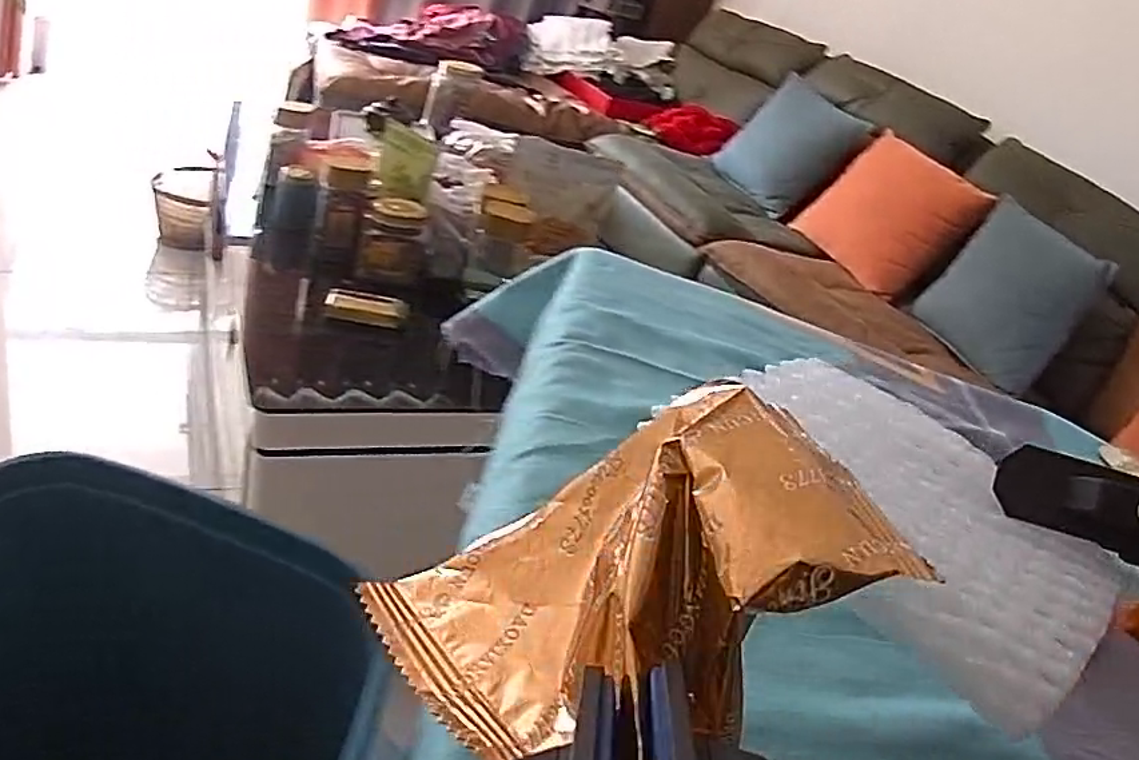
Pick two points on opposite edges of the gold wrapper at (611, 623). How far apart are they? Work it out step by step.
Physical size ≈ 8.1 cm
Opposite edges: (445, 722), (854, 480)
Apparent size = √((854 - 445)² + (722 - 480)²) = 475 px
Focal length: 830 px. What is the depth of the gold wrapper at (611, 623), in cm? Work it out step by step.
Depth = focal length · physical size / apparent size = 830 · 8.1 / 475 = 14.2 cm
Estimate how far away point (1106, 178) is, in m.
1.832
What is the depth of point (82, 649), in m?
0.305
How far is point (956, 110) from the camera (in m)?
2.096
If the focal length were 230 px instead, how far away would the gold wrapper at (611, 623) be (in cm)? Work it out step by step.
Depth = focal length · physical size / apparent size = 230 · 8.1 / 475 = 3.9 cm
